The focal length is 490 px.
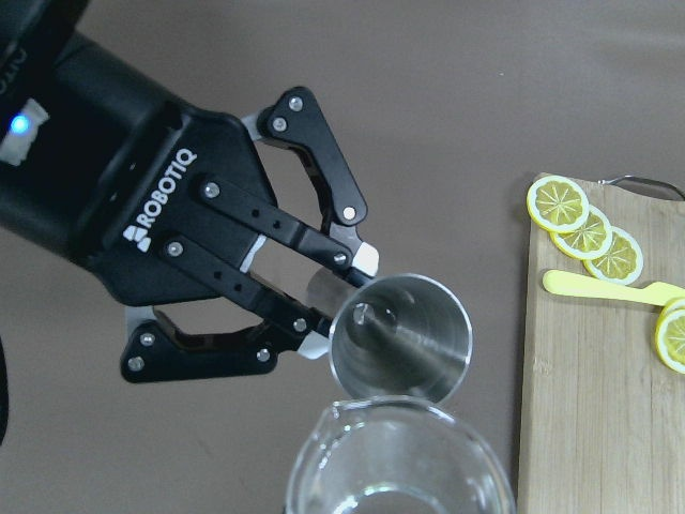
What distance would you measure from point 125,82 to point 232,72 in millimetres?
339

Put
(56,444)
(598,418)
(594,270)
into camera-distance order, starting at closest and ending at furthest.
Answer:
(56,444) < (598,418) < (594,270)

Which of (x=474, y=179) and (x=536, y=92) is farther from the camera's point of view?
(x=536, y=92)

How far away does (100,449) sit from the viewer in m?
0.388

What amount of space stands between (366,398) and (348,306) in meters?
0.033

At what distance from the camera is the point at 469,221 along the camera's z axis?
476mm

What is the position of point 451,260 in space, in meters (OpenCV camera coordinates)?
(0.100, 0.005, 0.463)

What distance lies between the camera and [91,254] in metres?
0.189

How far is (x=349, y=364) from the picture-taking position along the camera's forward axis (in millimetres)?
187

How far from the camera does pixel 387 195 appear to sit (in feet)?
1.555

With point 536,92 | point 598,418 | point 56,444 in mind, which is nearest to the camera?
point 56,444

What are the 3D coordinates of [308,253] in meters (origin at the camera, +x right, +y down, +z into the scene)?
(-0.015, -0.001, 0.213)

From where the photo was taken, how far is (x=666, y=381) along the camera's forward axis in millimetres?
435

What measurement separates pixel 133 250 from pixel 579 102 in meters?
0.499

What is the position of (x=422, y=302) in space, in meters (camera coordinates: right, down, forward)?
(0.030, 0.018, 0.191)

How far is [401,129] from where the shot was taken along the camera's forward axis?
49.6 centimetres

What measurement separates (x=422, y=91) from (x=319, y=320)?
366 mm

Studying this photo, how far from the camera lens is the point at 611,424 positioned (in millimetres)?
420

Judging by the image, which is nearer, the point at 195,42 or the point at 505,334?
the point at 505,334

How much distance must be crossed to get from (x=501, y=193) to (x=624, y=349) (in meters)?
0.180

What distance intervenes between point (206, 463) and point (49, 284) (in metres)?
0.199

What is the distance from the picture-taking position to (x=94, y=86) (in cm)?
17.0

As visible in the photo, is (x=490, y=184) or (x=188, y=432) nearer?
(x=188, y=432)
